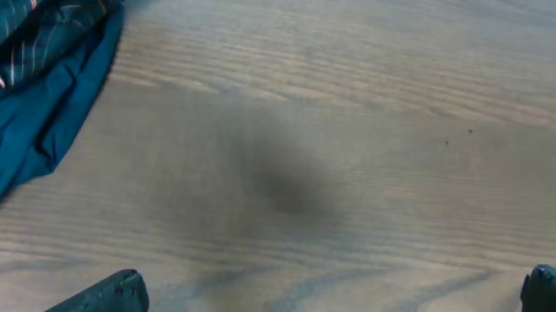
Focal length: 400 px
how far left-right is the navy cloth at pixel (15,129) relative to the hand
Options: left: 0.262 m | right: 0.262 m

left: 0.262 m

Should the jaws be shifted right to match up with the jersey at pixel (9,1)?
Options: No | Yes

No

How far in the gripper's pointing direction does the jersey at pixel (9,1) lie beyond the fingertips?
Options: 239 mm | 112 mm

239 mm

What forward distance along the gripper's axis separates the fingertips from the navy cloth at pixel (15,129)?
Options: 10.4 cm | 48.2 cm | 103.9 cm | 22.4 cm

22.4 cm

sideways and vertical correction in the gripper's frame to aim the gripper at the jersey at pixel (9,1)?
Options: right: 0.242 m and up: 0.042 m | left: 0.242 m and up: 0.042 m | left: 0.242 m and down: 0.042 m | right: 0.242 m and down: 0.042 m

left: 0.242 m and up: 0.042 m

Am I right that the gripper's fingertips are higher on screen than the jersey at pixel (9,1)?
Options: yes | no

no

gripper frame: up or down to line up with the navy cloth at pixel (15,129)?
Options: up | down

down

